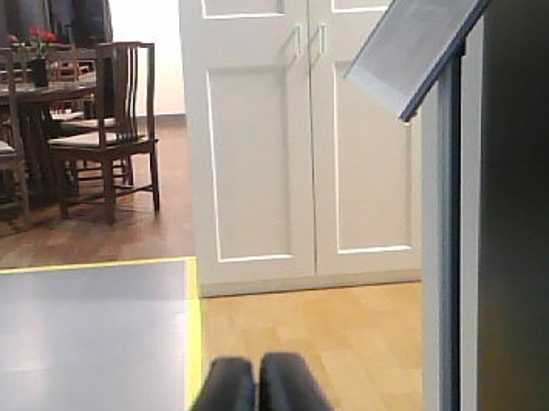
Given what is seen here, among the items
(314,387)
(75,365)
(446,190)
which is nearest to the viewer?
(314,387)

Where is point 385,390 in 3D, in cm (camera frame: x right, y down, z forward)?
(29.8, 49.8, 204.4)

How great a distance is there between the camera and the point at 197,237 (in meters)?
2.69

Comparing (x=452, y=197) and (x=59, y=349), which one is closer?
(x=452, y=197)

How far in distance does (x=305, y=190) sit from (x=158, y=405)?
3.218ft

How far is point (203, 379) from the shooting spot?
213.8 centimetres

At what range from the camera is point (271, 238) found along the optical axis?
2727 millimetres

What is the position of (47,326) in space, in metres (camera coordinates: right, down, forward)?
(-0.789, 0.422, 2.607)

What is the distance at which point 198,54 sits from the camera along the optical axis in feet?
8.33

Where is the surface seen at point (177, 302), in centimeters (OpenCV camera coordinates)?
(-35.3, 34.9, 271.4)

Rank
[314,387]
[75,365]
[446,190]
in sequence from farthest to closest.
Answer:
[75,365] → [446,190] → [314,387]

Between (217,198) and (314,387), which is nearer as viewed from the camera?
(314,387)

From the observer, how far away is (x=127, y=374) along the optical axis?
7.304 feet

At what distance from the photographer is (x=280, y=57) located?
8.432ft

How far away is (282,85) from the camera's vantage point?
8.515ft

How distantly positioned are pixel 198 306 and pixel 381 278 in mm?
676

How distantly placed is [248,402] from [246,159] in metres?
2.56

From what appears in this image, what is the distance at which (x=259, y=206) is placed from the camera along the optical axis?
2.70 metres

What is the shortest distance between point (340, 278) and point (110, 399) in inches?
39.90

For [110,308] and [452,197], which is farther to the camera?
[110,308]

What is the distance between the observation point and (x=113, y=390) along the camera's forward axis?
7.025 ft

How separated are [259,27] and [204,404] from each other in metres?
2.52

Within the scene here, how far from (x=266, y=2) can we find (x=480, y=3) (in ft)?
6.26
